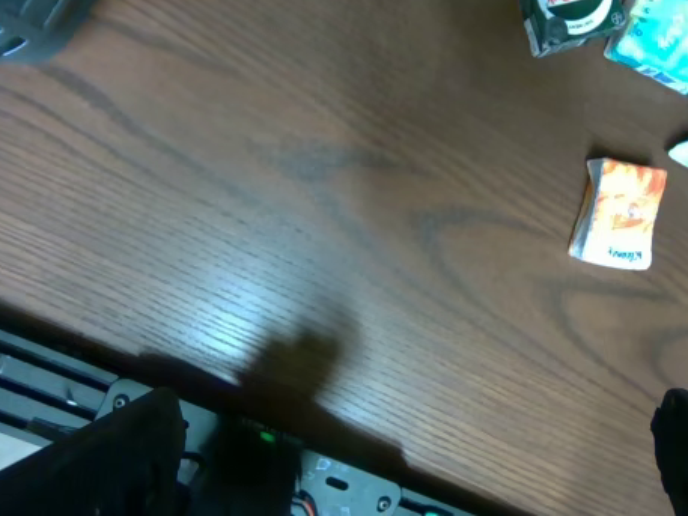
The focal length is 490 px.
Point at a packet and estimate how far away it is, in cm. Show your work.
Position in the image: (627, 185)
Edges: (607, 267), (628, 165)
Span in the image = sqrt((628 - 607)^2 + (267 - 165)^2) = 104 px
True span ≈ 7.2 cm
Depth = focal length * true span / span in the image = 490 * 7.2 / 104 = 33.9 cm
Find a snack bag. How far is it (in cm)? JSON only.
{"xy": [670, 42], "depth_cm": 33.7}
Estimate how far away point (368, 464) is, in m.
0.354
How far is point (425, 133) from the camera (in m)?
0.343
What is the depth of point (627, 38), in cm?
33.3
